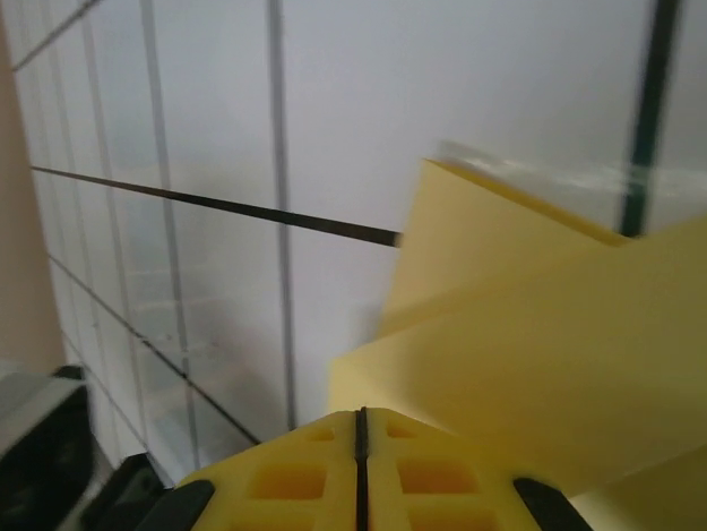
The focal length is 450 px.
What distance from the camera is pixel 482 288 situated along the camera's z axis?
0.303 ft

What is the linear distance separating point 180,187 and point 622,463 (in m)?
0.192

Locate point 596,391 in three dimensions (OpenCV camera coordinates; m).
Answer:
(0.039, 0.020, 0.072)

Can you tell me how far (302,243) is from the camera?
0.140 m

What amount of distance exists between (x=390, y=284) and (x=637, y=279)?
0.057m

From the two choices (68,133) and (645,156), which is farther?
(68,133)

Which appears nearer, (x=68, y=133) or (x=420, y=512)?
(x=420, y=512)

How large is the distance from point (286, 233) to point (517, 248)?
8.1 centimetres

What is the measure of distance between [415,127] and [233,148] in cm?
8.5

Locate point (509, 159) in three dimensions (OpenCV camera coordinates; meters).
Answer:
(0.030, -0.020, 0.085)

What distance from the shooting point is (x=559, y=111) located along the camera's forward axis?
7.7 centimetres

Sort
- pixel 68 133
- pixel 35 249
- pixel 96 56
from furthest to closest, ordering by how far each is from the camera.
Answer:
pixel 35 249 > pixel 68 133 > pixel 96 56

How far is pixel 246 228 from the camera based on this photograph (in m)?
0.165

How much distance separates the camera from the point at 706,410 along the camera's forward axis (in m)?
0.063

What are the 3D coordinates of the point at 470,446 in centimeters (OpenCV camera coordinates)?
(1.9, 2.9, 7.2)

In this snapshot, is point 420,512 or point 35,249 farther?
point 35,249

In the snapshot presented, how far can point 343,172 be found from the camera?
12.0cm

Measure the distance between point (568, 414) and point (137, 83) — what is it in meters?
0.234

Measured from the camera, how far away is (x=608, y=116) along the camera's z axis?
0.235 feet

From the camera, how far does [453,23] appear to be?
0.089 m

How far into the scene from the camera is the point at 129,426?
371 millimetres

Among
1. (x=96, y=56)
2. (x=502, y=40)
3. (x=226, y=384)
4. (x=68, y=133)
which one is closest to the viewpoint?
(x=502, y=40)
